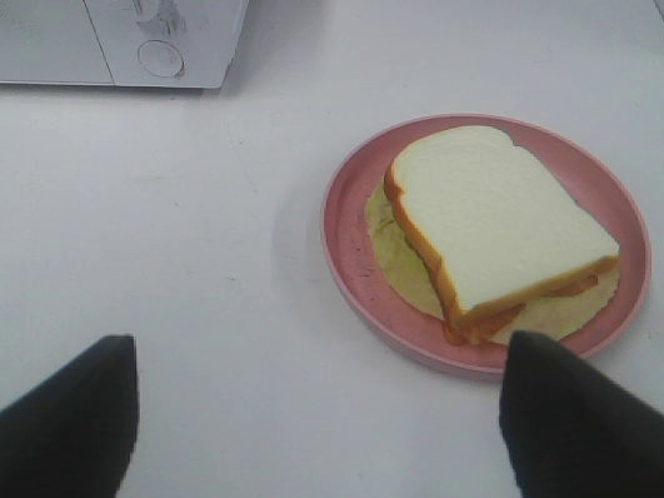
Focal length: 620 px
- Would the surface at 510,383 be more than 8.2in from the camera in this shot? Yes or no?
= no
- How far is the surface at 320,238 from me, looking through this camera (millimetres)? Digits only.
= 443
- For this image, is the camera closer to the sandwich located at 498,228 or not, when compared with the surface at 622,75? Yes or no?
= yes
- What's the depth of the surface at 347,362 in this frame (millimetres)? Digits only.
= 386
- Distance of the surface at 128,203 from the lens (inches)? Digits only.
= 18.3
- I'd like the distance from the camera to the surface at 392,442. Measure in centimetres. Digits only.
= 35.7
